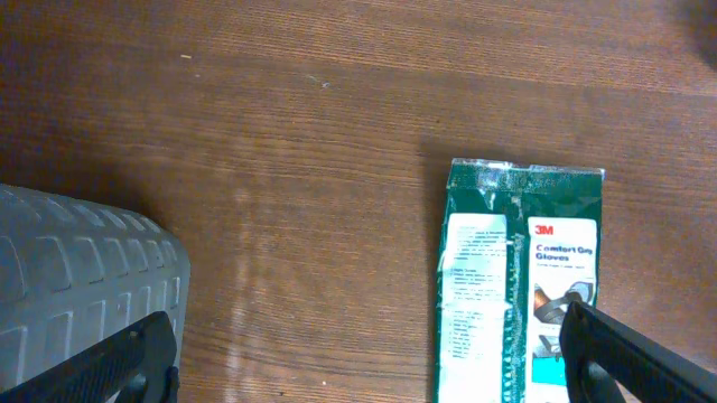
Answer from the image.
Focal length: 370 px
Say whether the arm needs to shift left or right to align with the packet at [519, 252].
Right.

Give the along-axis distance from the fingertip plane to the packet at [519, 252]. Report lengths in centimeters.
17.8 cm.

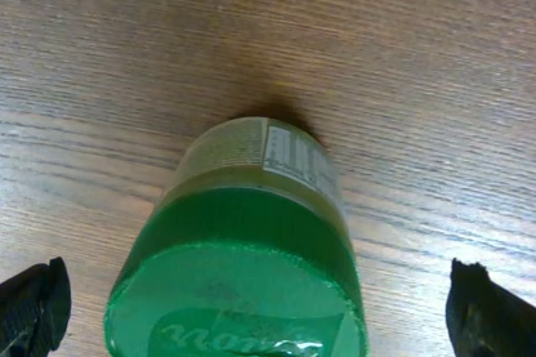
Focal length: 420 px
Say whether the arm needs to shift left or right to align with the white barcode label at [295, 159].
Right.

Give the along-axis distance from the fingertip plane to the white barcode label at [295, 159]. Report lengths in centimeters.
4.5 cm.

